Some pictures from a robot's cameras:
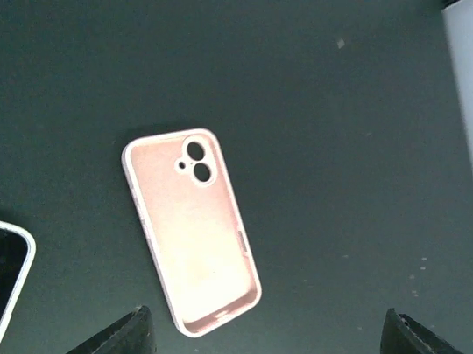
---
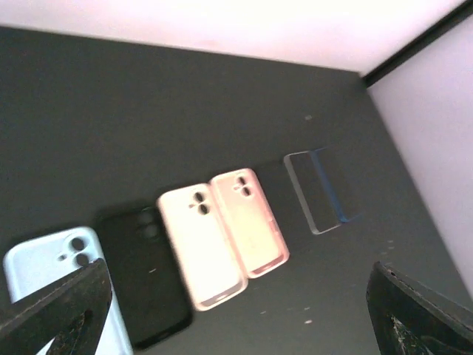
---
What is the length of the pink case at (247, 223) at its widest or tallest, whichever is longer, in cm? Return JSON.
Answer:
{"answer_cm": 15.3}
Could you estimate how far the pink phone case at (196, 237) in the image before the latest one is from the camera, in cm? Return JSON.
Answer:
{"answer_cm": 26.8}
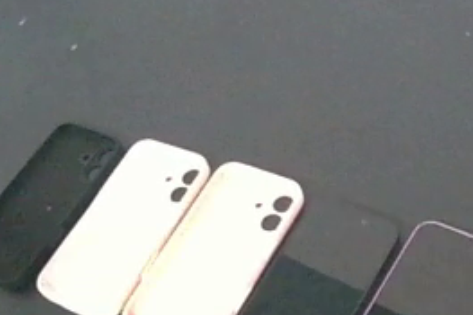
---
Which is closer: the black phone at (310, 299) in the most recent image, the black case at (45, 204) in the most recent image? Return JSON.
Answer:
{"answer": "black phone"}
